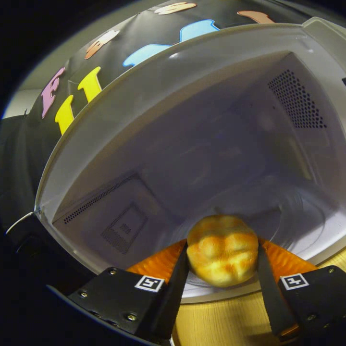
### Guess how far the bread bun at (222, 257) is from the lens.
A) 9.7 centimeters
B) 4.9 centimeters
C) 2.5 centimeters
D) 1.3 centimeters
A) 9.7 centimeters

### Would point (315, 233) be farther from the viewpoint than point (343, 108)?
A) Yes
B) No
A) Yes

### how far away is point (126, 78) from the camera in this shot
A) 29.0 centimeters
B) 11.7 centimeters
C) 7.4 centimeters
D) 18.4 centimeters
C) 7.4 centimeters

